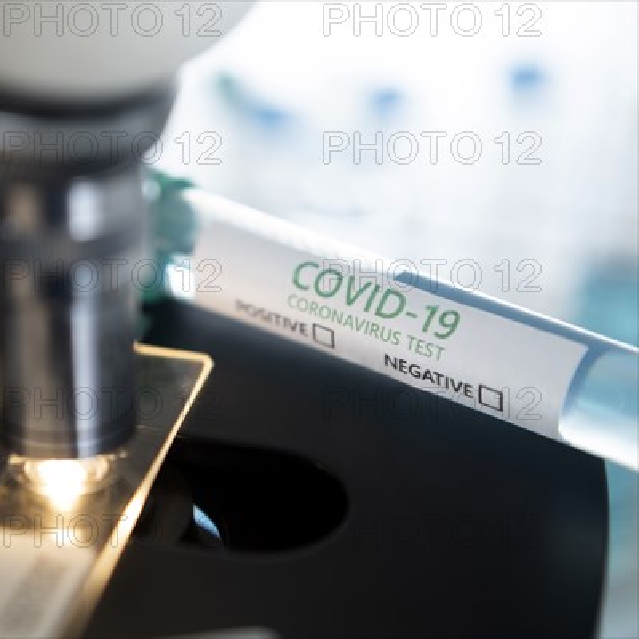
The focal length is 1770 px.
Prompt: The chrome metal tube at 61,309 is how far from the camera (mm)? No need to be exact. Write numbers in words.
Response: two hundred thirty millimetres

